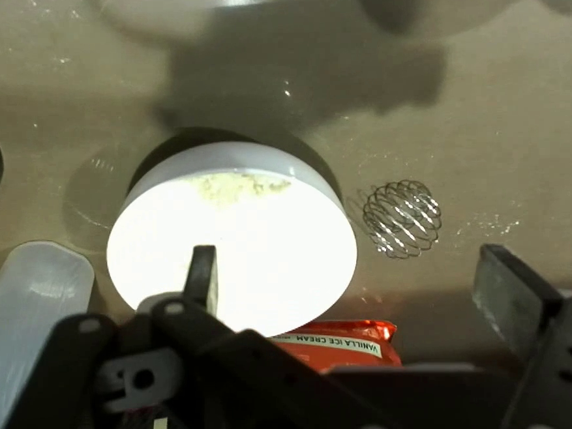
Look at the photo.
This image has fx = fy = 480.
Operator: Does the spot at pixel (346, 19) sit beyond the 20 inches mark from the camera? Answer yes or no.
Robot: no
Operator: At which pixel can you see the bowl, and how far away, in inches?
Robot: (269, 254), 12.3 inches
